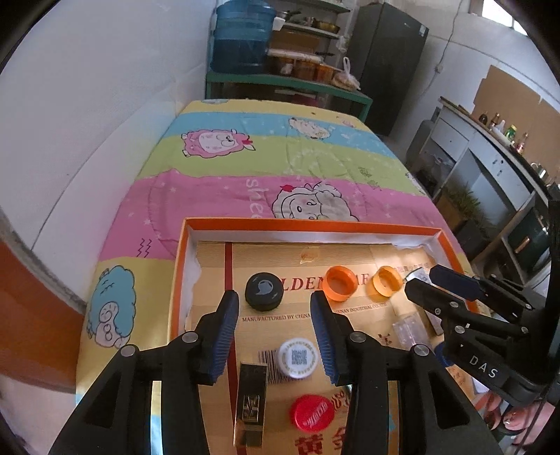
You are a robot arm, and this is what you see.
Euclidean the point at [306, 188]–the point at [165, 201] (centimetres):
17
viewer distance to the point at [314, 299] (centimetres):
11
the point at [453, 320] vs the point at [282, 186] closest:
point at [453, 320]
